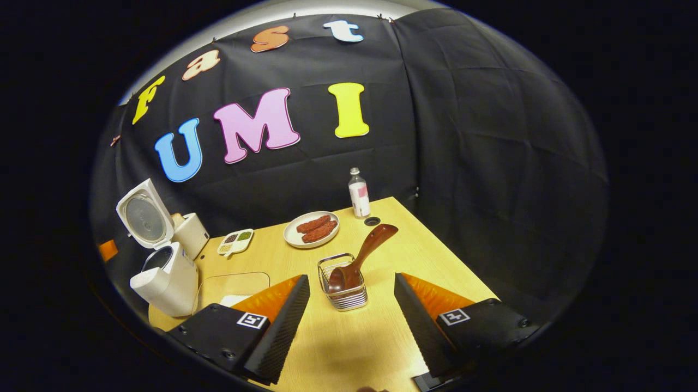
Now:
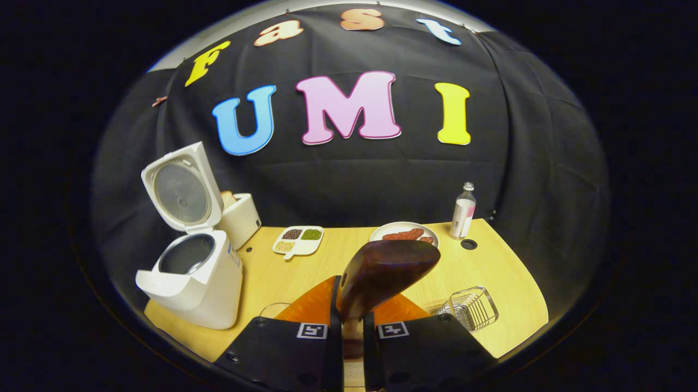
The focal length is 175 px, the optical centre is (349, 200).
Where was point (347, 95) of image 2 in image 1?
[252, 116]
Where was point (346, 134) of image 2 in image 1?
[256, 149]
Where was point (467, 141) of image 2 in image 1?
[365, 131]
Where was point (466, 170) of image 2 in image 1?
[369, 157]
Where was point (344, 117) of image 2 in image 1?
[252, 135]
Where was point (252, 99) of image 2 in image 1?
[183, 132]
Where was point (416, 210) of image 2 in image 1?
[332, 200]
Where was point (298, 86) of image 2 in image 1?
[214, 115]
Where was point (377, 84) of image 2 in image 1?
[275, 101]
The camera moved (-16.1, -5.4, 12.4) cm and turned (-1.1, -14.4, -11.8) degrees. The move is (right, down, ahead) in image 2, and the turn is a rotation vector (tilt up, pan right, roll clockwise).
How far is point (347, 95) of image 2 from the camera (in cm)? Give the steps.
In image 1: (252, 116)
Lens distortion: too large to triangulate
Depth ≈ 52.8 cm
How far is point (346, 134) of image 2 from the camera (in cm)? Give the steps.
In image 1: (256, 149)
Lens distortion: too large to triangulate
Depth ≈ 59.5 cm
